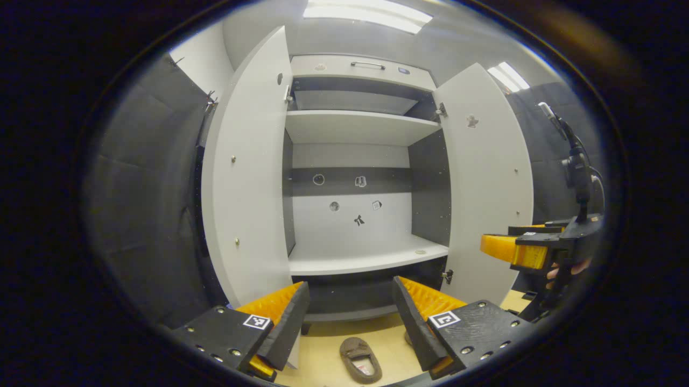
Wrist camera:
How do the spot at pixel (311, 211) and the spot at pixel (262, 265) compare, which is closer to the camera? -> The spot at pixel (262, 265)
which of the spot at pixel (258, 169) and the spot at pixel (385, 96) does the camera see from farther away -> The spot at pixel (385, 96)
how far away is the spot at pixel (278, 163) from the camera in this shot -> 338 millimetres
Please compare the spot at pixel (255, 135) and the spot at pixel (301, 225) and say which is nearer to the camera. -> The spot at pixel (255, 135)
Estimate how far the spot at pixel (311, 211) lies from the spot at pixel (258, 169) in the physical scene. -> 368 millimetres
